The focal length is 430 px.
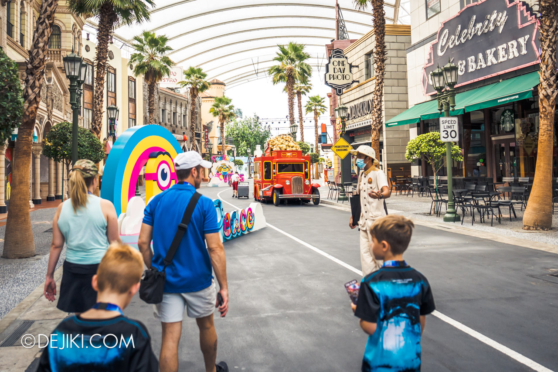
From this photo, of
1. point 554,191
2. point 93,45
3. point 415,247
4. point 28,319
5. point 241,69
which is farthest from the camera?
point 241,69

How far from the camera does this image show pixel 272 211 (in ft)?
60.1

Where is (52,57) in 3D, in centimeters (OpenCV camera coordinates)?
(-1605, -906, 3030)

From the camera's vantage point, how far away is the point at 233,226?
11.1 meters

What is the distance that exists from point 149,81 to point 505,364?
111 feet

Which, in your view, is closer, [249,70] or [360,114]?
[360,114]

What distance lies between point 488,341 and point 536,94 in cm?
1570

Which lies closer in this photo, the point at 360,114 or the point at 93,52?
the point at 360,114

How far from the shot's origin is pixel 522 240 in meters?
10.1

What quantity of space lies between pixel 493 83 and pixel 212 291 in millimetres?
19468

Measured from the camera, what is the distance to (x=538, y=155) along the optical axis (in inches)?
448

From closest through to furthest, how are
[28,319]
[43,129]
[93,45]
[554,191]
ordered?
1. [28,319]
2. [554,191]
3. [43,129]
4. [93,45]

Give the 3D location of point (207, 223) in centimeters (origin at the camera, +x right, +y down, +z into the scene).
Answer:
(-53, 28, 317)

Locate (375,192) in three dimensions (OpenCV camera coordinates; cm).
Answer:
(126, 9, 561)

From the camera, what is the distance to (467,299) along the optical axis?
18.6 feet

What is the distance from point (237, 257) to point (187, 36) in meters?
48.5

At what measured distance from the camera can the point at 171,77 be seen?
6088 cm

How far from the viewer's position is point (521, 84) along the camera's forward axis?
16.1m

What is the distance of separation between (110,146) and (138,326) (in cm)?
1987

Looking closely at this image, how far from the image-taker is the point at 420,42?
24.8 meters

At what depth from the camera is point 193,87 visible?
47.3 metres

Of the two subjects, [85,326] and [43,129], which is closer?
[85,326]

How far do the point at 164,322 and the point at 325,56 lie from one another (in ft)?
223
